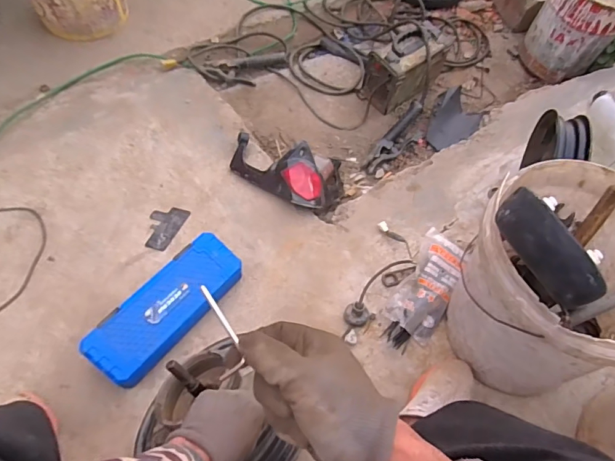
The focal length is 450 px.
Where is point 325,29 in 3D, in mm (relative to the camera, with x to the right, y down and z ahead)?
(71, -733, 1608)

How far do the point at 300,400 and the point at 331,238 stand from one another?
749mm

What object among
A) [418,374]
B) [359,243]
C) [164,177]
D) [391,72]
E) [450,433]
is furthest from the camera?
[391,72]

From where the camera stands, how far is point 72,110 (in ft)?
4.403

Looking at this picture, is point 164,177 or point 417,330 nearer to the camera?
point 417,330

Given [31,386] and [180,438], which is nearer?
[180,438]

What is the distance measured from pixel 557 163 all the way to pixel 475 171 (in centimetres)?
44.8

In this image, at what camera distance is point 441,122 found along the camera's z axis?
54.59 inches

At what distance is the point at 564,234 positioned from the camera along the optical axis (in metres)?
0.474

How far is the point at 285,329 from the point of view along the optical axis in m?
0.364

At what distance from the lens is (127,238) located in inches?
42.41

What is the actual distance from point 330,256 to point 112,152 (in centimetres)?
64.5

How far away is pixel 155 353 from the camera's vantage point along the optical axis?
857 millimetres

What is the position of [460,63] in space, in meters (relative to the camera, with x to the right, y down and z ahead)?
(0.565, -0.615, 1.570)

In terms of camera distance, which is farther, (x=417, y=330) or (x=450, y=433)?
(x=417, y=330)

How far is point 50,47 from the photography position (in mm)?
1470

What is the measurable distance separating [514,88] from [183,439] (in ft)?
5.063

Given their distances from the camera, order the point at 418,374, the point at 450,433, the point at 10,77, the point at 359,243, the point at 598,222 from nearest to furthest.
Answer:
1. the point at 450,433
2. the point at 598,222
3. the point at 418,374
4. the point at 359,243
5. the point at 10,77

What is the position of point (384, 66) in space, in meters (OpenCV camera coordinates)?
(0.235, -0.497, 1.319)

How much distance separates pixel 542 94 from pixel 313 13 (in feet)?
2.828

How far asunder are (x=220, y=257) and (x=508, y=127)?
874 millimetres

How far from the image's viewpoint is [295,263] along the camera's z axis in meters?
1.006

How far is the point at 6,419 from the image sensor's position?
0.621m
